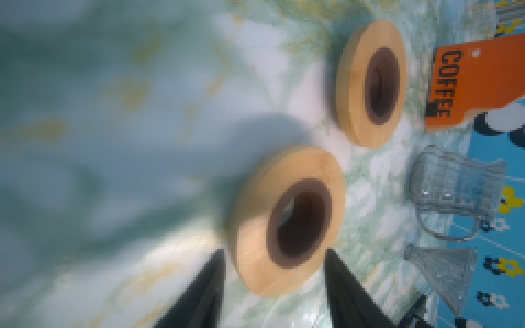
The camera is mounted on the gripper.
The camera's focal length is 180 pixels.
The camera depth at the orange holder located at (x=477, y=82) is 25.0 cm.
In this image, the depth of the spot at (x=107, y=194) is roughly 8.6 cm.
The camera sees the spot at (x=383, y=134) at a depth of 17.5 cm.
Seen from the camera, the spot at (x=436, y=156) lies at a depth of 27.7 cm.
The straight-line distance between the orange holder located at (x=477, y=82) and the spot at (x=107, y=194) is 40.6 cm.
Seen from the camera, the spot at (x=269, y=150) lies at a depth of 13.6 cm.
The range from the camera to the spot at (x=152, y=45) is 8.7 cm.
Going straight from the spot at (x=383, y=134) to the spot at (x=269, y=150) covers 11.4 cm.
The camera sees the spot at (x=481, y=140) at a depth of 56.6 cm.
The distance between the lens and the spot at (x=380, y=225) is 27.2 cm.
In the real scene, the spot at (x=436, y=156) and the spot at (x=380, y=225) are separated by 12.9 cm, point to point.
